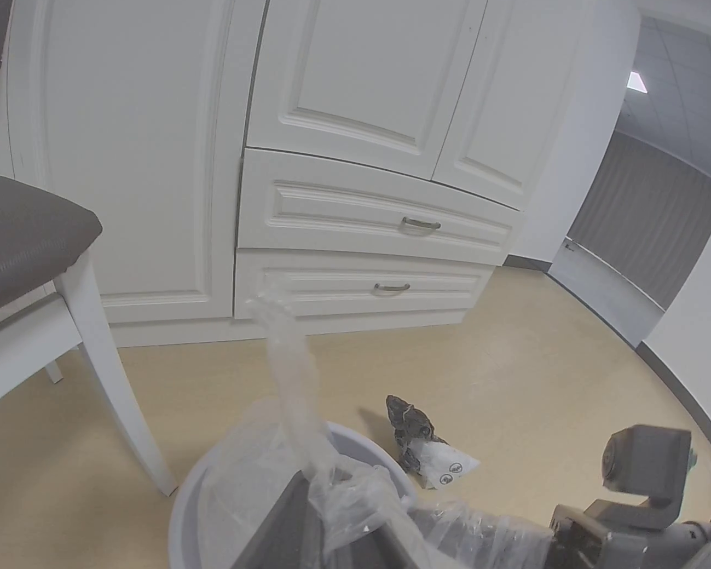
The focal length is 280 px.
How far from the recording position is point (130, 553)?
0.692ft

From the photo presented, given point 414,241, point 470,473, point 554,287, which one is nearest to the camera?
point 470,473

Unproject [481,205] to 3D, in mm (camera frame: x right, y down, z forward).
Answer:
(325, -208, 705)

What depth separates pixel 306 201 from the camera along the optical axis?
20.24 inches

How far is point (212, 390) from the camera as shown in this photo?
51.4 cm

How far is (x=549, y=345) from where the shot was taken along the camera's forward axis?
111.5 cm

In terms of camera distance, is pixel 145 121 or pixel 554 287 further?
pixel 554 287

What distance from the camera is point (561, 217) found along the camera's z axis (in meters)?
1.884

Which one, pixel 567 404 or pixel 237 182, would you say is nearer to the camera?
pixel 237 182

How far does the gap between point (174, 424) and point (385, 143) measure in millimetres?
666

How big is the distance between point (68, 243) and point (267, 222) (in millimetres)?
402

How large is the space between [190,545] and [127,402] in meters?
0.145

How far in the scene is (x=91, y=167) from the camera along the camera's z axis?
323 mm

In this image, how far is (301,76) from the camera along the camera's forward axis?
40.4 centimetres

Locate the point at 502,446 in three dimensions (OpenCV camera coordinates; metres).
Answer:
(0.372, 0.379, 0.587)

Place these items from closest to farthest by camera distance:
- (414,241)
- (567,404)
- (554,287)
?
1. (414,241)
2. (567,404)
3. (554,287)

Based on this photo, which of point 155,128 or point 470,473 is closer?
point 155,128

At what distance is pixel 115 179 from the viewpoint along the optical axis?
1.158 feet

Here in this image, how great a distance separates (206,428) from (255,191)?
442 millimetres

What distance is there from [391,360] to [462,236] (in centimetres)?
37.7

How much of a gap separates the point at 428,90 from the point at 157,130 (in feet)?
1.587

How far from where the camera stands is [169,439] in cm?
39.2

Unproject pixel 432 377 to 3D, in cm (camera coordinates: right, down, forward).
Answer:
(21.3, 24.6, 73.8)
